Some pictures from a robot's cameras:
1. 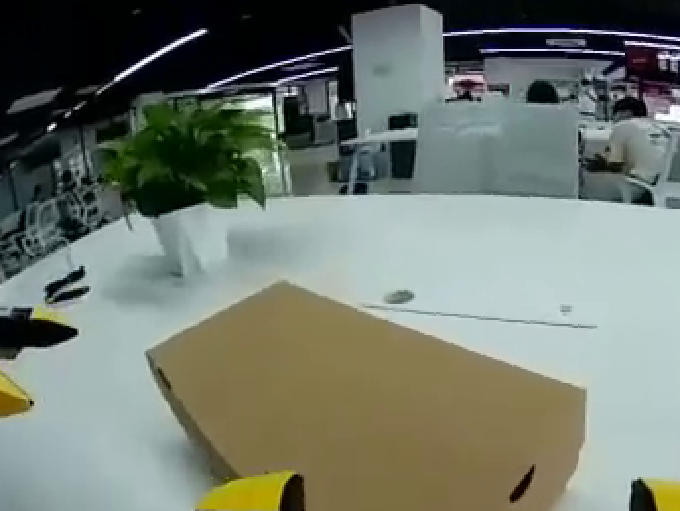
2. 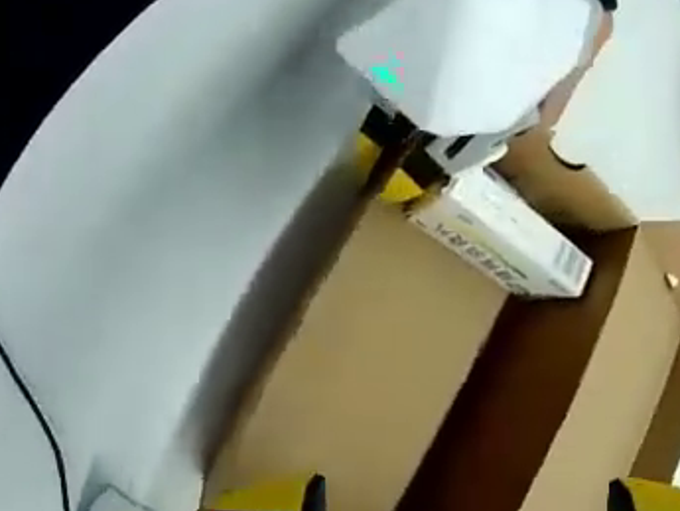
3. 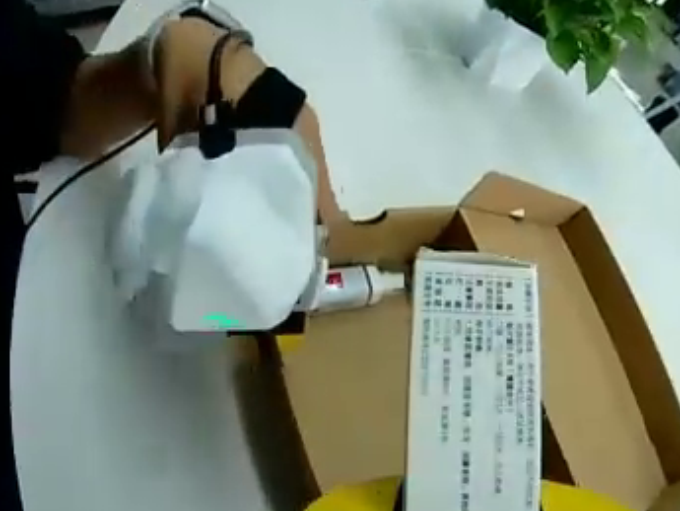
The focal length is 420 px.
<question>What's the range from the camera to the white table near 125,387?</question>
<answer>27.8 centimeters</answer>
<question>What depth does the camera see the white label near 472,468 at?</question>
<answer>7.5 centimeters</answer>
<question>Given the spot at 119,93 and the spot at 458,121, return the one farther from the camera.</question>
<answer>the spot at 458,121</answer>
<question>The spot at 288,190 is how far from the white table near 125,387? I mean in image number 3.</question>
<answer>22.1 centimeters</answer>
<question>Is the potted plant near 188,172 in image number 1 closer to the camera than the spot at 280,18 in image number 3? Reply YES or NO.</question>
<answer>NO</answer>
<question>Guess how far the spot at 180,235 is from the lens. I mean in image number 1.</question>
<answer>75.5 centimeters</answer>
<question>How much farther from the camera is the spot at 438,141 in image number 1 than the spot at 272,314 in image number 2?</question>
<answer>83.0 centimeters</answer>
